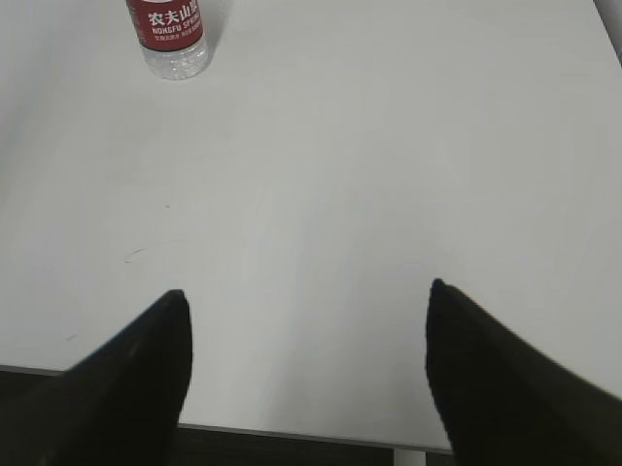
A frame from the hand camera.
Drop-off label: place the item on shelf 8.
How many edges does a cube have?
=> Twelve edges
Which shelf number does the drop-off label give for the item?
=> Shelf 8
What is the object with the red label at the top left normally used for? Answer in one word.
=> Drinking
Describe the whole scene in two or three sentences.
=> A mostly empty, pale tabletop fills the view, with a few faint dark marks on its left side. Part of a clear bottle with a red label shows at the top left. Two dark, blurry gripper fingers reach in from the bottom corners.
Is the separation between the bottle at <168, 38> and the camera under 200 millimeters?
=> No.
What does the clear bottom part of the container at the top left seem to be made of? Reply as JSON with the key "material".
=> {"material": "plastic"}
